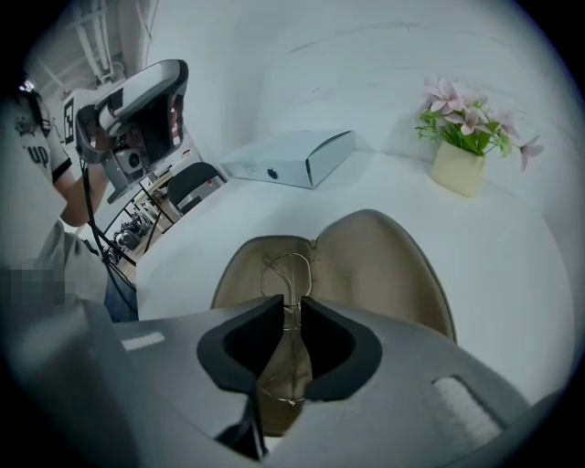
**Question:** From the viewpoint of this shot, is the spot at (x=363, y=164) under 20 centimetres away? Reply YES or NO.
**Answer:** NO.

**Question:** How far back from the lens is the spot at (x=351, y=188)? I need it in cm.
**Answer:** Maybe 22.5 centimetres.

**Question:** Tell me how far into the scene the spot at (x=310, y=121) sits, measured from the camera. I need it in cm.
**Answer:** The depth is 35.8 centimetres.

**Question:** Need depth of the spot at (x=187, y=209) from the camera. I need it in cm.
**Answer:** Approximately 82.4 centimetres.

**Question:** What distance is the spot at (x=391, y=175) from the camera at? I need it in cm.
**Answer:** It's about 22.8 centimetres away.

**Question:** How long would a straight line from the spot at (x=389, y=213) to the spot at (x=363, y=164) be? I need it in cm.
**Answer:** Just about 16.7 centimetres.

